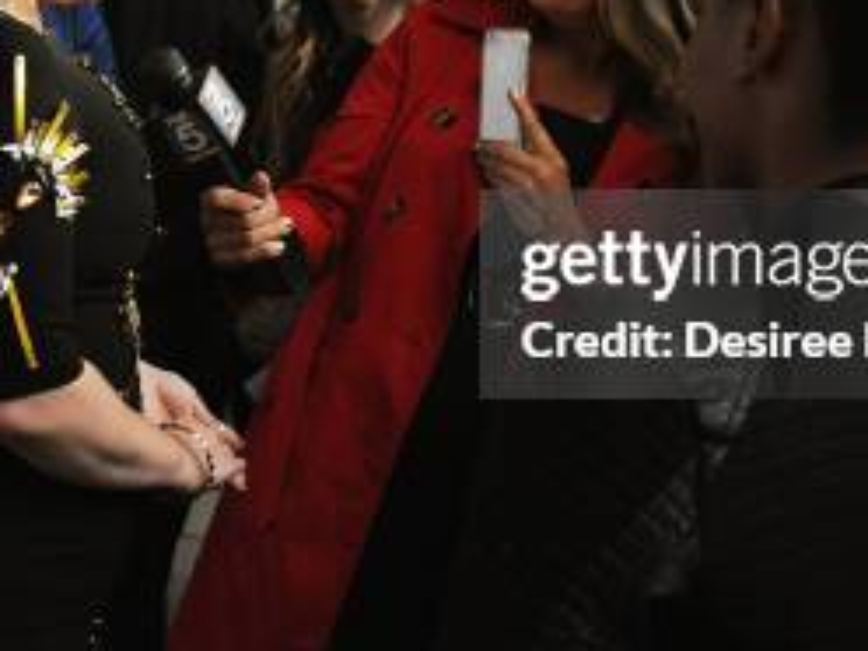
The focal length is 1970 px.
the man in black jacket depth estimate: 3.16 m
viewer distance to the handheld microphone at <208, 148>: 2.03 m
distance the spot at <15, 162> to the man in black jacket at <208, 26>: 1.47 m
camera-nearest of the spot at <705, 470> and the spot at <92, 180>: the spot at <705, 470>
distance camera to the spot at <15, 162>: 1.70 m
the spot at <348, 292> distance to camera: 2.23 m
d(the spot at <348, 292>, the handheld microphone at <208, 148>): 0.30 m
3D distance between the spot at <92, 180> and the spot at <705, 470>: 0.73 m
